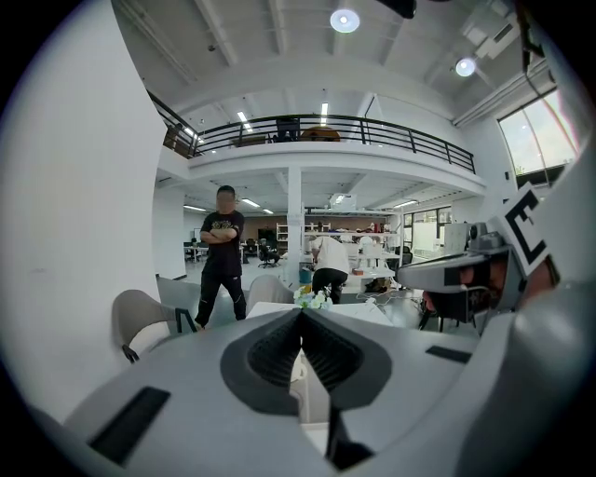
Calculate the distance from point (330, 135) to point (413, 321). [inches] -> About 148.4 in.
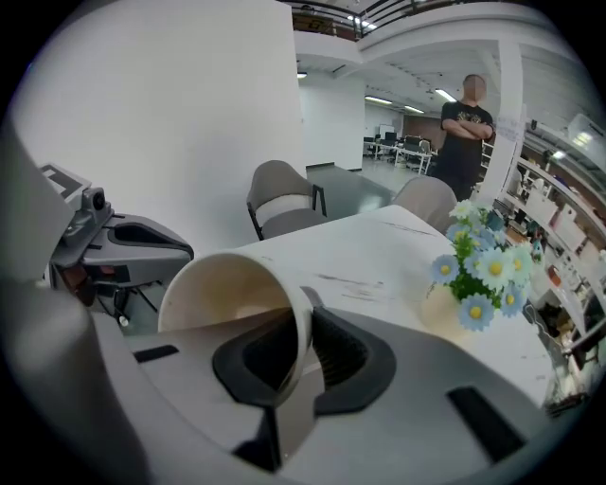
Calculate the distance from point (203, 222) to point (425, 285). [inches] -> About 52.8 in.
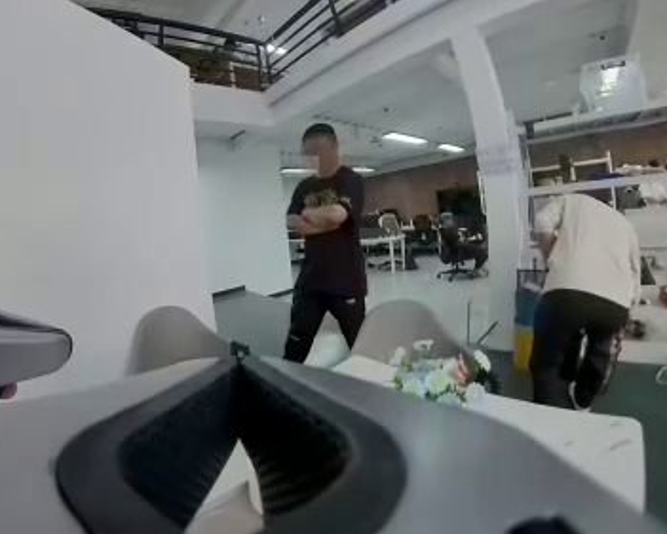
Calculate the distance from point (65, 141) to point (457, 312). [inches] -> About 152.4 in.
